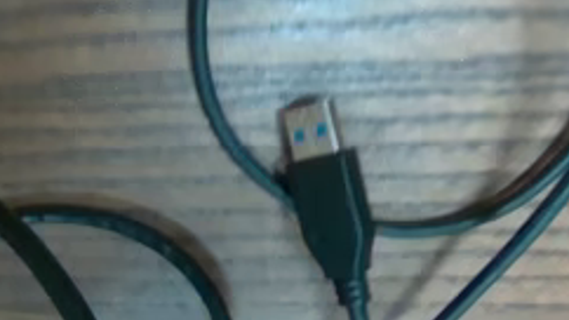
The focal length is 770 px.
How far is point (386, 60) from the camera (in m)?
0.183
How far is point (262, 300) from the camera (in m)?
0.197
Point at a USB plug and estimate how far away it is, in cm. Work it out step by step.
Position in the image: (323, 177)
Opposite edges: (299, 101), (362, 298)
Size in the image = √((362 − 299)² + (298 − 101)²) = 207 px
Actual size ≈ 5.0 cm
Distance = focal length × actual size / size in the image = 770 × 5.0 / 207 = 18.6 cm
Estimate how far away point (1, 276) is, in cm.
19.1
